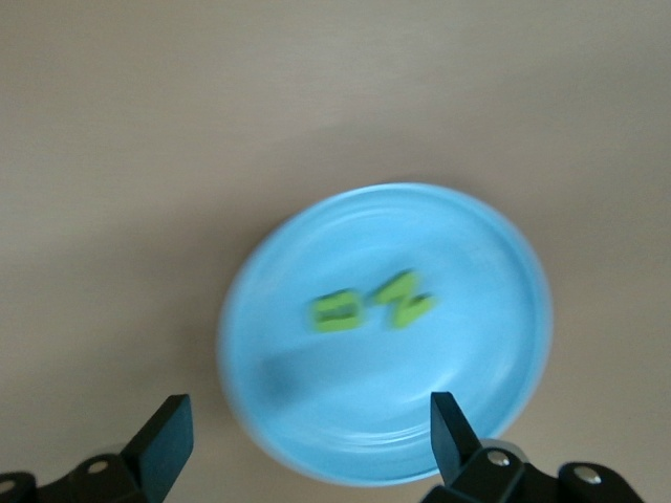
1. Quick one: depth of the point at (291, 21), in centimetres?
22.1
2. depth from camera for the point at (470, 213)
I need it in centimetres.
23.4
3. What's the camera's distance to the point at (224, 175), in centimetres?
23.6
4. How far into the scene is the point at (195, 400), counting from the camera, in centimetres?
26.5
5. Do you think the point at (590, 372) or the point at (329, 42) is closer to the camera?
point at (329, 42)
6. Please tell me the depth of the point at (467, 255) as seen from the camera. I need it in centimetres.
25.3
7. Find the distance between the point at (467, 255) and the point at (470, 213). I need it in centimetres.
3.1
